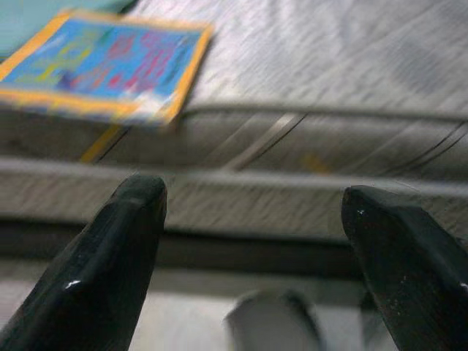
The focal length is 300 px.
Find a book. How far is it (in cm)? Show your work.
Position in the image: (102, 69)
Edge pixels: (10, 56), (194, 77)
Size in pixels = √((194 − 10)² + (77 − 56)²) = 185 px
Actual size ≈ 18.3 cm
Depth = focal length × actual size ÷ size in pixels = 300 × 18.3 ÷ 185 = 29.7 cm
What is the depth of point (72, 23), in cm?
32.9
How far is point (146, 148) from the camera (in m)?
0.276
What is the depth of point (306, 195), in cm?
30.5
